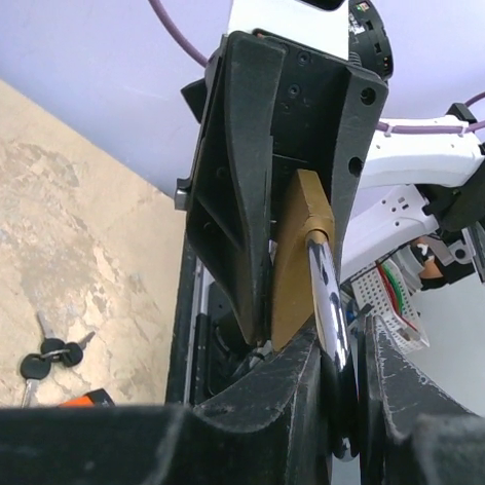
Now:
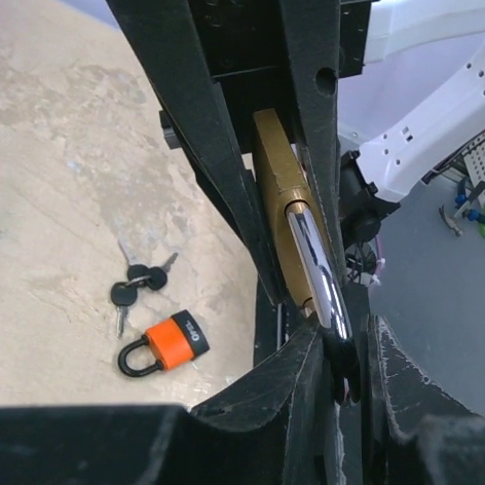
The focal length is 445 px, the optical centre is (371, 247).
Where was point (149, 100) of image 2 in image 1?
[83, 185]
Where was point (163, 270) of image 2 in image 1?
[80, 347]
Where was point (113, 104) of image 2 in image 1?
[47, 182]
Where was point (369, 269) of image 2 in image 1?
hidden
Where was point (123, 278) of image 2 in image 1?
[37, 351]
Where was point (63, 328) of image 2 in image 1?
out of view
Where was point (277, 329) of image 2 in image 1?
hidden
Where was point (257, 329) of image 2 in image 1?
hidden
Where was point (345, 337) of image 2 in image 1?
moved
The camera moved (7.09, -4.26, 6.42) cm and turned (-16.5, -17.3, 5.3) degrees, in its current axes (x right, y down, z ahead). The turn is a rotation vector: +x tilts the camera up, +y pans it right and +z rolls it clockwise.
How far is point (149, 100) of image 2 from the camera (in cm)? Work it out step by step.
In image 1: (83, 185)
Lens distortion: small
Corrected for the turn = (83, 185) rotated by (16.5, 17.3, -5.3) degrees = (224, 83)
Parallax in x = 224 - 149 = 75 px
Pixels from centre = 224 - 371 = -147 px
Depth = (focal length · move right - pixels from centre · move ahead) / parallax = (445 · 7.09 - (-147) · 6.42) / 75 = (3155.05 - (-943.74)) / 75 = 4098.79 / 75 = 54.7 cm
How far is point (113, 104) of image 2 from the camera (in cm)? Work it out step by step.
In image 1: (47, 182)
Lens distortion: small
Corrected for the turn = (47, 182) rotated by (16.5, 17.3, -5.3) degrees = (196, 86)
Parallax in x = 196 - 113 = 83 px
Pixels from centre = 196 - 371 = -175 px
Depth = (focal length · move right - pixels from centre · move ahead) / parallax = (445 · 7.09 - (-175) · 6.42) / 83 = (3155.05 - (-1123.5)) / 83 = 4278.55 / 83 = 51.5 cm
